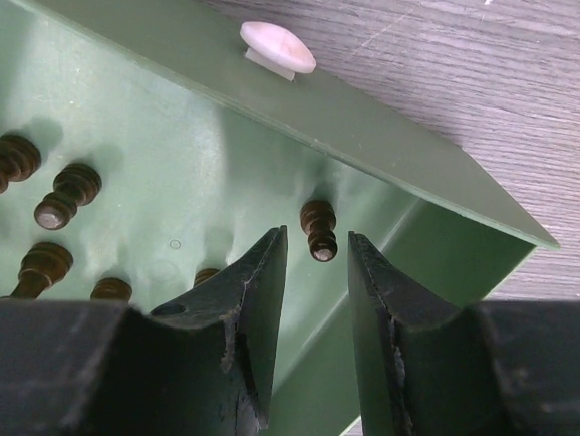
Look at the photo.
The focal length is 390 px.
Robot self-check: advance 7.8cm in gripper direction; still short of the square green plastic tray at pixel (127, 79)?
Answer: no
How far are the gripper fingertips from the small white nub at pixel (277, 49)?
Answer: 7.5cm
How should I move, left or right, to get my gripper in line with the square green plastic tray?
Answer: left
